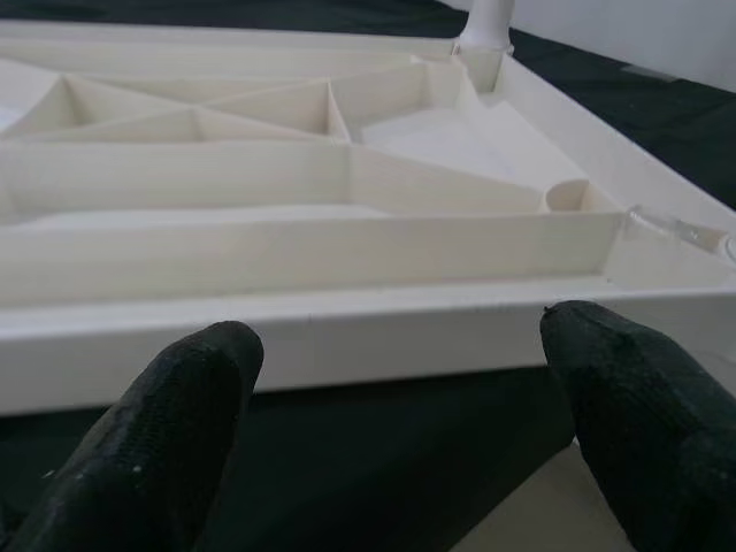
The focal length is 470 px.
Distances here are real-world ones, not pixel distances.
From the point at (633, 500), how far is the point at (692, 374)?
about 2.1 centimeters
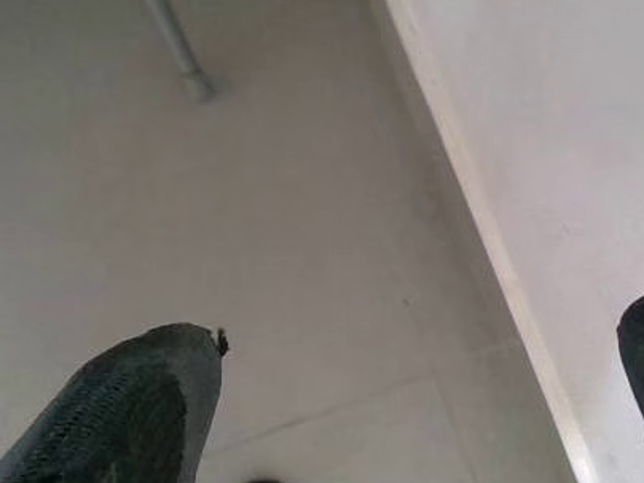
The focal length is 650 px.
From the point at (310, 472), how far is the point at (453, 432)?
about 15.1 centimeters
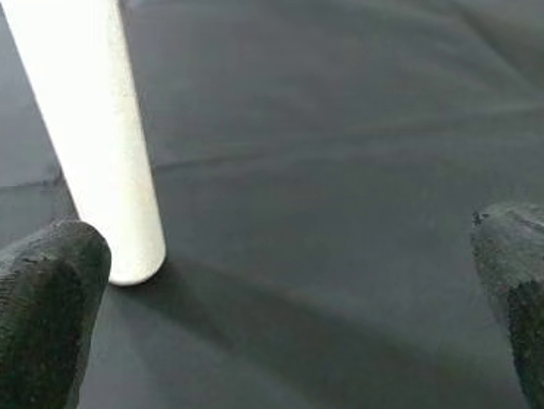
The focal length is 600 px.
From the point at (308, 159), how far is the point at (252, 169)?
about 3.3 centimeters
